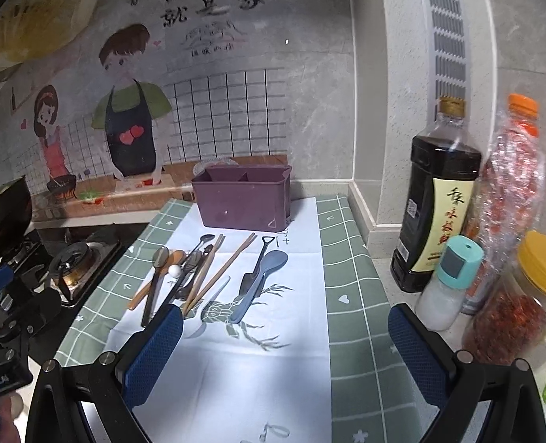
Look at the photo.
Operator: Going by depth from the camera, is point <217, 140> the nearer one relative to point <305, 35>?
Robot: No
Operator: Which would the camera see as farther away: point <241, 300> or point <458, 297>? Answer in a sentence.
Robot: Of point <241, 300> and point <458, 297>, the more remote from the camera is point <241, 300>.
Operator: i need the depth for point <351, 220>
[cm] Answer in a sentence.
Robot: In this image, the depth of point <351, 220> is roughly 43.6 cm.
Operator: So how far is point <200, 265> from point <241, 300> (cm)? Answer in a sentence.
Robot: The distance from point <200, 265> to point <241, 300> is 11.0 cm.
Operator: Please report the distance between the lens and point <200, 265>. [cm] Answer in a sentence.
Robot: Looking through the camera, point <200, 265> is about 39.5 cm away.
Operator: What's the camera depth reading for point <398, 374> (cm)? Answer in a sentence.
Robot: Point <398, 374> sits 18.5 cm from the camera.
